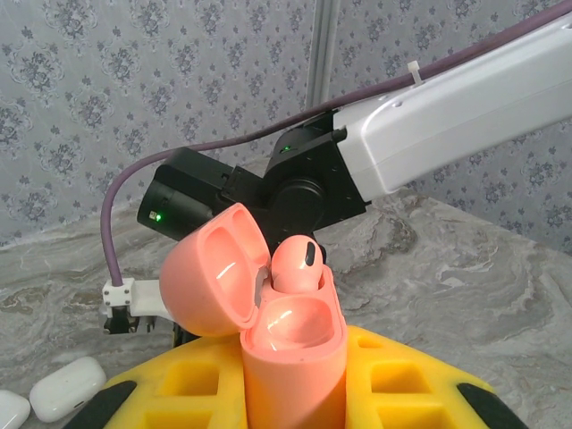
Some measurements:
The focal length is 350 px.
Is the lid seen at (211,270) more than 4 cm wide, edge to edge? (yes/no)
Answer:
no
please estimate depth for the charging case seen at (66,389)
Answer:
approx. 32.3 cm
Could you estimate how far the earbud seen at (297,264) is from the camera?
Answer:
approx. 8.7 cm
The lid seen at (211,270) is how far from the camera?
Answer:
approx. 6.5 cm
